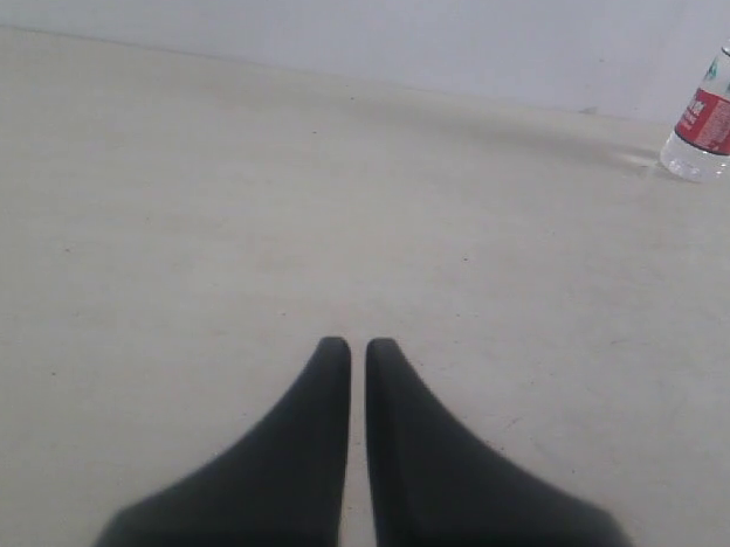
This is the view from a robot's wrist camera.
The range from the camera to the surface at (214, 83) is 23.0 inches.
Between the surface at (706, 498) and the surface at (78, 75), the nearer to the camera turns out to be the surface at (706, 498).
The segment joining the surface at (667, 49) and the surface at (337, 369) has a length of 27.1 inches.
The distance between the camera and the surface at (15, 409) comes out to 10.9 inches.
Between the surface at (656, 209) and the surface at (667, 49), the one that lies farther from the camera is the surface at (667, 49).
